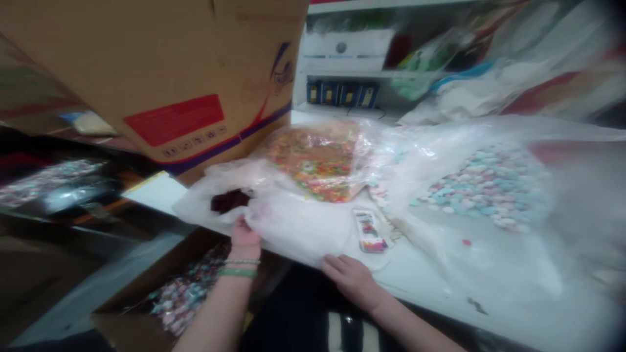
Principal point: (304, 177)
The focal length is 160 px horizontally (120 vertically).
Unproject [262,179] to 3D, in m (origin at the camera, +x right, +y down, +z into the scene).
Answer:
(-0.138, 0.008, 0.512)

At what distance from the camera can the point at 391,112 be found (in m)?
1.193

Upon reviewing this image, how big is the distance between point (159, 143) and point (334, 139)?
0.597 metres

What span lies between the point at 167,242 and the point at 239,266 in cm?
116.4

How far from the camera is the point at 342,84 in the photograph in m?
1.126

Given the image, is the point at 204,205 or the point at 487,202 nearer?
the point at 204,205

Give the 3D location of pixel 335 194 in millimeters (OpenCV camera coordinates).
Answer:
(103, 71, 511)

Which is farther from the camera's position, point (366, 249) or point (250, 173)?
point (250, 173)

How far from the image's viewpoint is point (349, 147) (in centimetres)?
67.7

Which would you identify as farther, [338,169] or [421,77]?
[421,77]

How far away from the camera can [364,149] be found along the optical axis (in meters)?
0.607

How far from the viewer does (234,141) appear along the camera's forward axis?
0.567 m

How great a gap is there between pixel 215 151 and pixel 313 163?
374 mm

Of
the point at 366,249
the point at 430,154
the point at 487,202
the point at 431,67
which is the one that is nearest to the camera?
the point at 366,249

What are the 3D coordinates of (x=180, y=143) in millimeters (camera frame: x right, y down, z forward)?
(-318, -119, 400)

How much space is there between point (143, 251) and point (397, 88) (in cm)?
201.6

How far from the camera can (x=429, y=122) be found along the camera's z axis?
824 millimetres

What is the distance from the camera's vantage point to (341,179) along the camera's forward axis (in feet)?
1.774

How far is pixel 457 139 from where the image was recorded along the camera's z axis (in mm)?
467

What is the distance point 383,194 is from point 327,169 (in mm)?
236

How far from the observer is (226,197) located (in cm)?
49.1

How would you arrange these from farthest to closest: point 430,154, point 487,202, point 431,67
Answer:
point 431,67 > point 487,202 > point 430,154

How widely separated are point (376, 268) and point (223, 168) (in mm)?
582
